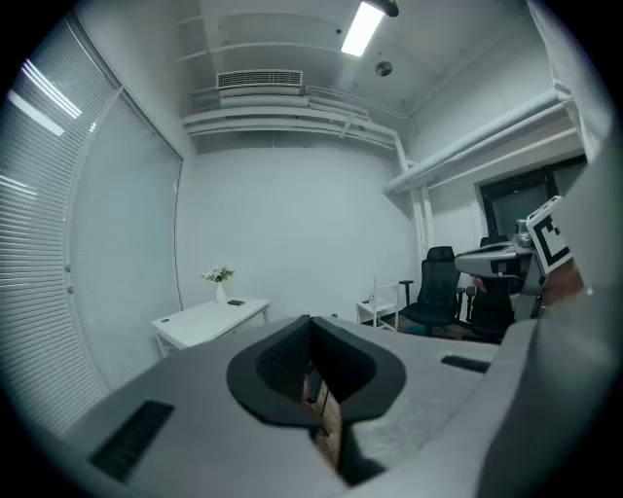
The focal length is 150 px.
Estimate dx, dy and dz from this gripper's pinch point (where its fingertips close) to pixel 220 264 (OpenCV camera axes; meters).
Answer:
(-1.103, 0.155, 1.495)

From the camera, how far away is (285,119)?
1.482 metres

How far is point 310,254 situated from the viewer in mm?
1836

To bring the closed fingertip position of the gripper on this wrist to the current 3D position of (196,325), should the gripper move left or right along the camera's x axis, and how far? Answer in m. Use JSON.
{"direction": "left", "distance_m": 0.746}

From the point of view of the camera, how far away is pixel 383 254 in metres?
2.061

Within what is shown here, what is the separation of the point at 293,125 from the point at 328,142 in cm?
66.8

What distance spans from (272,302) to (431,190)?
108.18 inches

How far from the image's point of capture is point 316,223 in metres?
1.879

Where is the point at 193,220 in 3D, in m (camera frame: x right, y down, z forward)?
(-1.496, -0.340, 1.555)

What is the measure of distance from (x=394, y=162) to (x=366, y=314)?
2.654 meters

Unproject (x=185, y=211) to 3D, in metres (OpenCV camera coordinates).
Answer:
(-1.544, -0.437, 1.453)

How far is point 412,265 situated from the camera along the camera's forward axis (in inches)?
85.90

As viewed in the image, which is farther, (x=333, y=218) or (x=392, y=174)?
(x=392, y=174)

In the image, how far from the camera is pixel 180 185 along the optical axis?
1305 millimetres

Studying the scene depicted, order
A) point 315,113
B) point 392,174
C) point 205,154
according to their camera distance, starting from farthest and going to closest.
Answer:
1. point 392,174
2. point 205,154
3. point 315,113

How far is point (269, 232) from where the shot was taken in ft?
5.742

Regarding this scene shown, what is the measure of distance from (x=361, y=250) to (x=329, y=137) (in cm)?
185.0

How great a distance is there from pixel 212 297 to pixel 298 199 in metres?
1.644

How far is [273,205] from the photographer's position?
5.835ft

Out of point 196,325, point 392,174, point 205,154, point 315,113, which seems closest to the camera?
point 196,325

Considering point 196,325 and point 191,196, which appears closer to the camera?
point 196,325

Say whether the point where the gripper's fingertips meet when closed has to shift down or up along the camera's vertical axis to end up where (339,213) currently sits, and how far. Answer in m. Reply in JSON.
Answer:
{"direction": "up", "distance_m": 0.512}

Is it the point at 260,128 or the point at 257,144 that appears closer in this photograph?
the point at 260,128

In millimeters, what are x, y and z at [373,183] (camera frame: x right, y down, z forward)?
(987, -1010, 2112)

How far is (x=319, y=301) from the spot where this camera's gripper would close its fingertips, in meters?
1.836

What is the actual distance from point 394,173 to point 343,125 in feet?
4.111

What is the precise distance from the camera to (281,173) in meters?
1.826
